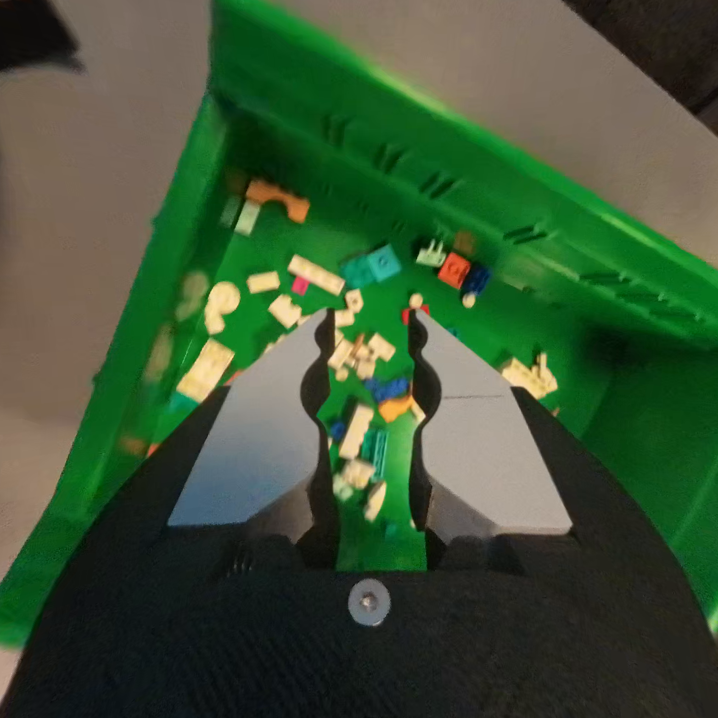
<question>Please tell me whether point [617, 353] or the grey bench @ [51, 334] is farther from the camera.</question>
<answer>Point [617, 353]</answer>
<question>Give an estimate of the distance between point [266, 102] and the grey bench @ [51, 334].</question>
<answer>169 mm</answer>
<question>What depth would a depth sensor at the camera report for point [706, 512]?</question>
<answer>178 mm</answer>
<question>What distance separates point [352, 210] from the camera?</question>
<answer>208 mm</answer>
<question>Camera distance of point [266, 102]?</question>
<answer>142 mm</answer>
<question>What's the spatial distance between point [653, 51] and point [226, 231]?</question>
<answer>1306 mm</answer>
